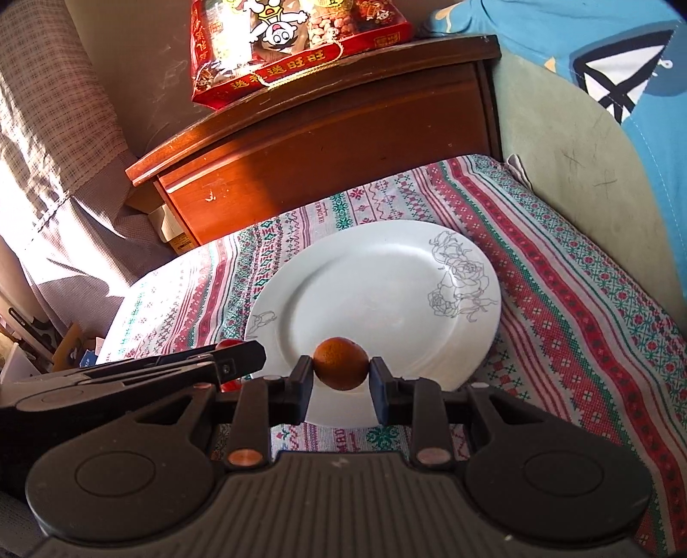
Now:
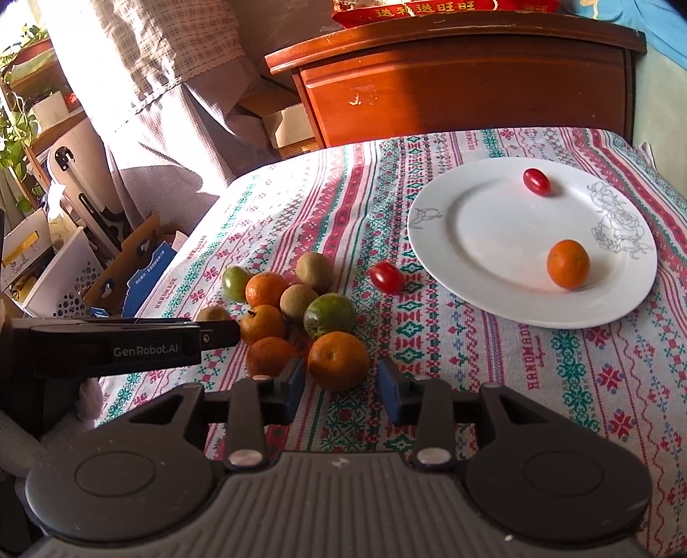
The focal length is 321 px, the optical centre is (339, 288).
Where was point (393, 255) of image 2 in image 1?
hidden
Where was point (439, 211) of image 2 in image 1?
[274, 313]
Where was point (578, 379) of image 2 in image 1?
hidden
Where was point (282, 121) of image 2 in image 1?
[165, 216]
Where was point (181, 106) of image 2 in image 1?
[74, 219]
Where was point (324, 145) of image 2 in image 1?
[197, 241]
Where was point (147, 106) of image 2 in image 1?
[46, 223]
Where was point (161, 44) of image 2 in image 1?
[46, 160]
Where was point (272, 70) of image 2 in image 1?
[133, 182]
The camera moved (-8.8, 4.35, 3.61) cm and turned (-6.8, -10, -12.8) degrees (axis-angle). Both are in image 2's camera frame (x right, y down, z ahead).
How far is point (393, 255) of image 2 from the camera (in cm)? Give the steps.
In image 1: hidden, so can't triangulate
Estimated depth ~ 24.4 cm
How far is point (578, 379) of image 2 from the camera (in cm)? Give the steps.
In image 1: hidden, so can't triangulate
Estimated depth ~ 13.0 cm
